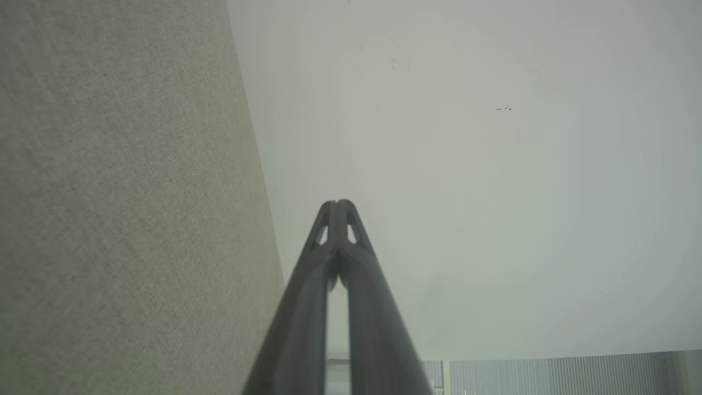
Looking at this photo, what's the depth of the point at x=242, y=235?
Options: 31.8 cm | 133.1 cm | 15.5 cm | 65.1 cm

31.8 cm

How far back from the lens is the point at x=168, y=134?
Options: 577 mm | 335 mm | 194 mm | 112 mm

194 mm

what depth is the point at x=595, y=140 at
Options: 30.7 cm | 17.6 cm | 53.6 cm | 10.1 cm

53.6 cm

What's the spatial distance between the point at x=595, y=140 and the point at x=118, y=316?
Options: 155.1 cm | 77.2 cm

77.2 cm

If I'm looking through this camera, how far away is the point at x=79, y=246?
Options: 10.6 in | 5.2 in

5.2 in

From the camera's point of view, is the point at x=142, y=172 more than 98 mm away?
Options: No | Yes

Yes

